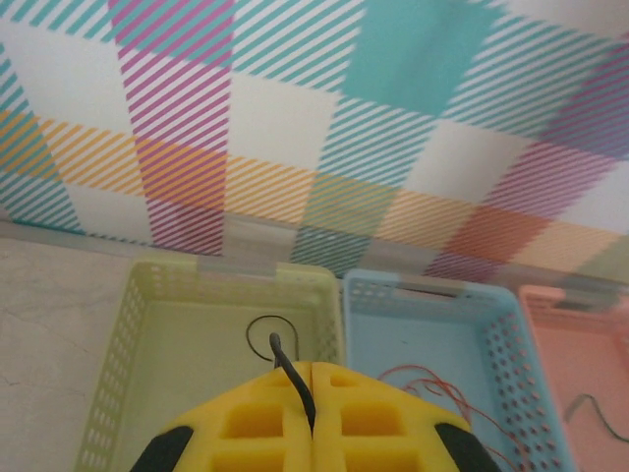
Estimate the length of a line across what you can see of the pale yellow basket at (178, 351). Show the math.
Physical size ≈ 23.0 cm
Edges: (98, 383), (326, 269)
Apparent size = √((326 − 98)² + (383 − 269)²) = 255 px
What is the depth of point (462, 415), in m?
0.431
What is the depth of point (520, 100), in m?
0.301
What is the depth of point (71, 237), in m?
0.476
